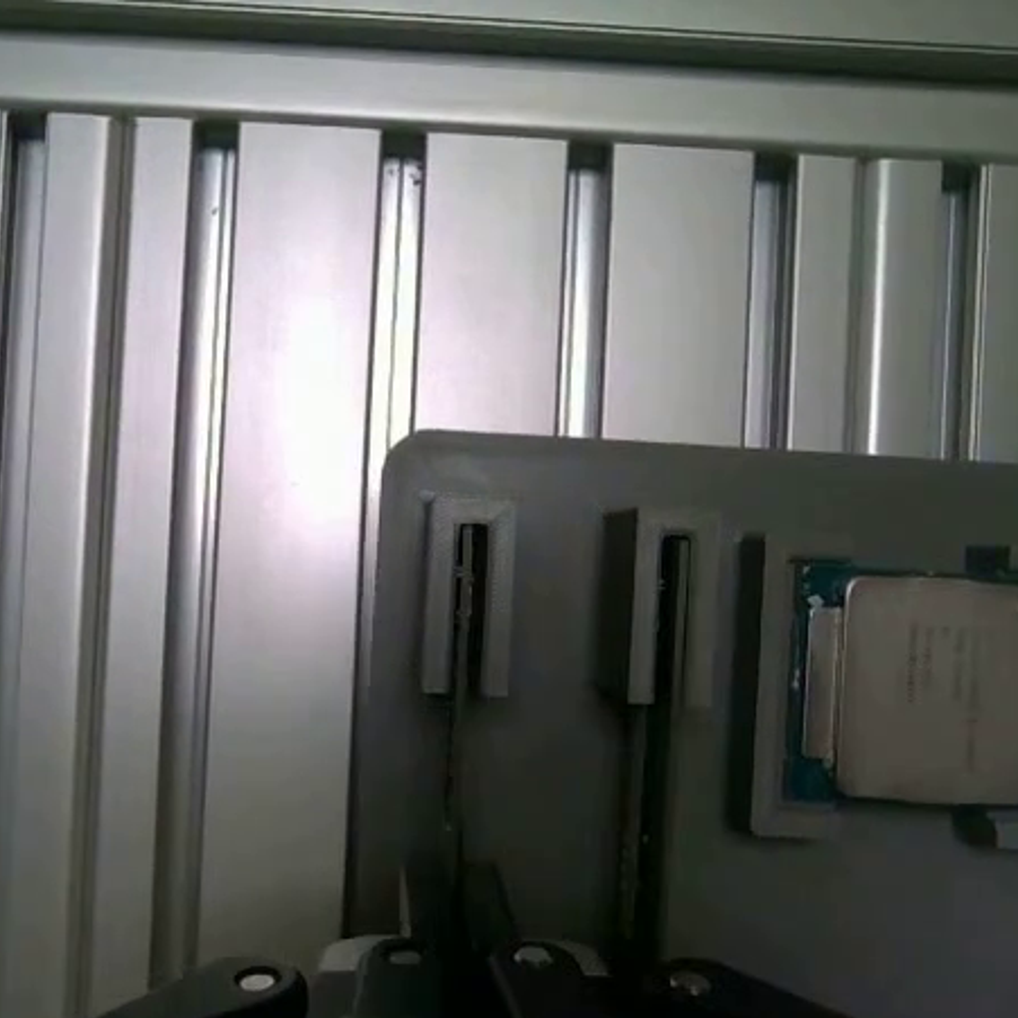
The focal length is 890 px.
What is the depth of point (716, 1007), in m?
0.095
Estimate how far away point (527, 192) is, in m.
0.188
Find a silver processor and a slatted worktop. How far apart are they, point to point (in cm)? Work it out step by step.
Silver processor: at (926, 689), depth ≈ 16.4 cm
Slatted worktop: at (109, 565), depth ≈ 18.7 cm
Offset across the image ≈ 16.1 cm
Depth offset = 18.7 - 16.4 = 2.3 cm
Straight-line distance = √(offset across the image² + depth offset²) = √(16.1² + 2.3²) = 16.3 cm
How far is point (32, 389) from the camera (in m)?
0.188
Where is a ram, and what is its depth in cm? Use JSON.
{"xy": [457, 782], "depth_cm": 17.5}
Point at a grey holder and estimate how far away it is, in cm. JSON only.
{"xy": [563, 486], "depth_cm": 17.9}
